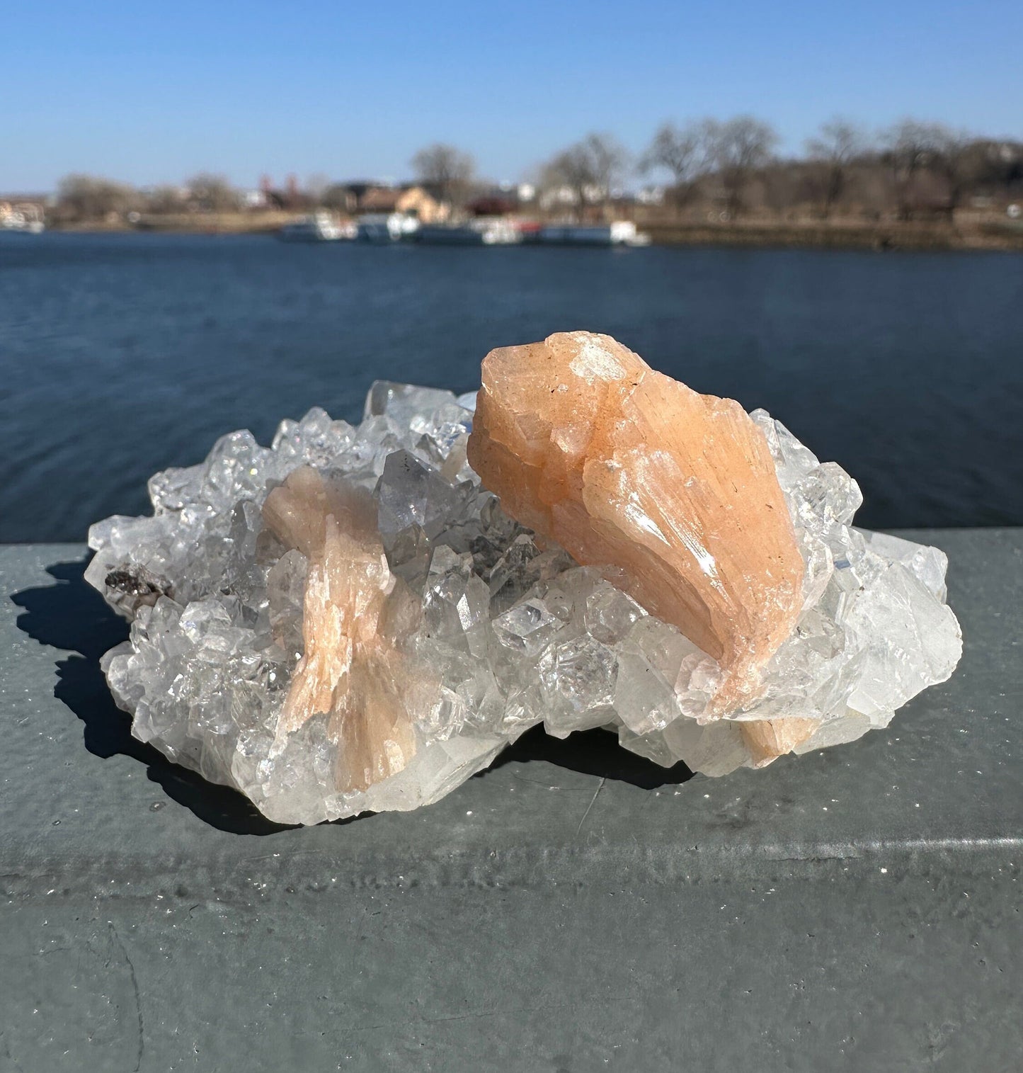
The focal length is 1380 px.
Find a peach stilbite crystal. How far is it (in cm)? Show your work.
Location: (646, 493)
Endpoints: (491, 351), (791, 631)
Apparent size = sqrt((791 - 491)^2 + (631 - 351)^2) = 410 px
Physical size: about 4.8 cm
Depth = focal length * physical size / apparent size = 1380 * 4.8 / 410 = 16.2 cm
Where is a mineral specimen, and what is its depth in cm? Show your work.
Location: (492, 597)
Endpoints: (119, 610), (943, 564)
Apparent size = sqrt((943 - 119)^2 + (610 - 564)^2) = 825 px
Physical size: about 10.2 cm
Depth = focal length * physical size / apparent size = 1380 * 10.2 / 825 = 17.1 cm
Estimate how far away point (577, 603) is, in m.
0.172
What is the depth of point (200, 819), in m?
0.168
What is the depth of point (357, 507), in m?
0.180
